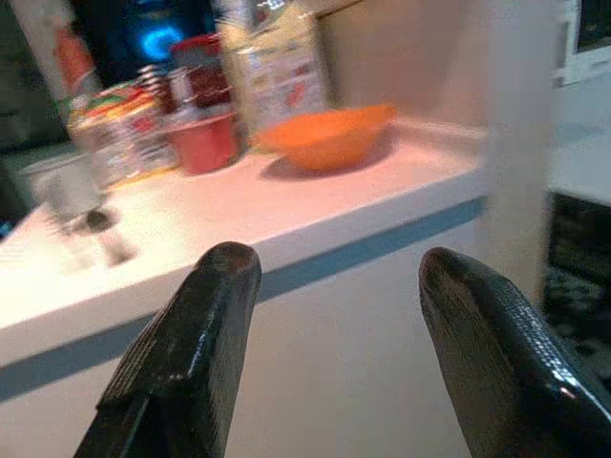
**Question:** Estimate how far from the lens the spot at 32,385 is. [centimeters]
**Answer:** It's about 32.1 centimeters away.

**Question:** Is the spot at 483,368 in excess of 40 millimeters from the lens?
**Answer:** yep

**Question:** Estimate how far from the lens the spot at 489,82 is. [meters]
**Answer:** I'd say 0.376 meters.

